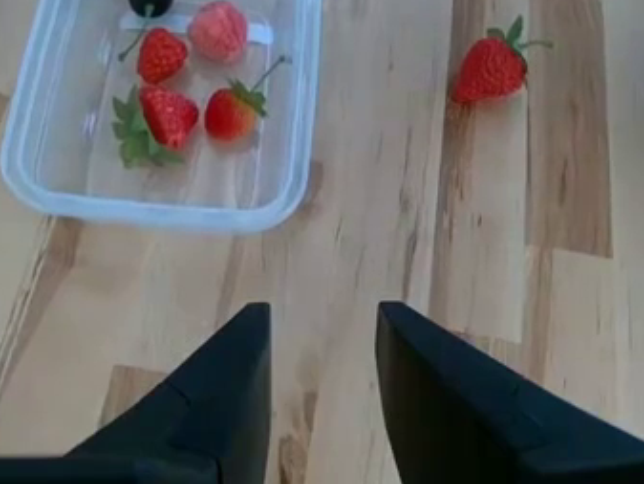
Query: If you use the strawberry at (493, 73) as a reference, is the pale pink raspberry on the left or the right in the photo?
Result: Left
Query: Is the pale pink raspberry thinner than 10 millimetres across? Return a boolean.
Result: False
